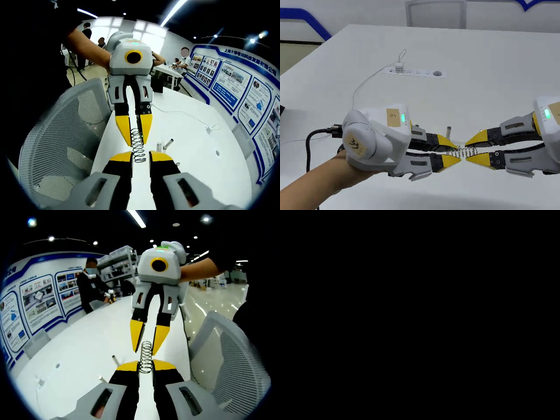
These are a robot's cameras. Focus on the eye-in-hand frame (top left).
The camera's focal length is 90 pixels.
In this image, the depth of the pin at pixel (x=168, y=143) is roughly 29.4 cm.
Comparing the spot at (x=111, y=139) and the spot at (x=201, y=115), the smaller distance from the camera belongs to the spot at (x=111, y=139).
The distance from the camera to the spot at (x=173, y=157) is 29.2 cm.
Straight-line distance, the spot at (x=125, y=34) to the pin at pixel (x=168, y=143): 33.3 cm.
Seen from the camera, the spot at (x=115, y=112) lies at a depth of 14.0 cm.
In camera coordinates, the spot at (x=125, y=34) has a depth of 12.7 cm.
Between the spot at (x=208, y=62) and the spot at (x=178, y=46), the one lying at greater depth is the spot at (x=178, y=46).
